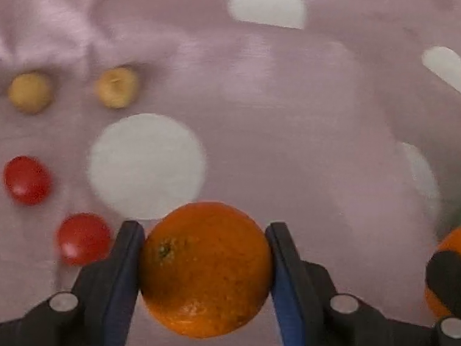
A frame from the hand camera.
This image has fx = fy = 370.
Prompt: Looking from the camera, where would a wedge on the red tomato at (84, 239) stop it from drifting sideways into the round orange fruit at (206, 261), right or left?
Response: right

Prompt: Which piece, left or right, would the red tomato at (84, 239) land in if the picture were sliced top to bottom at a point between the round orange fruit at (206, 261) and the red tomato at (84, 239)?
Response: left

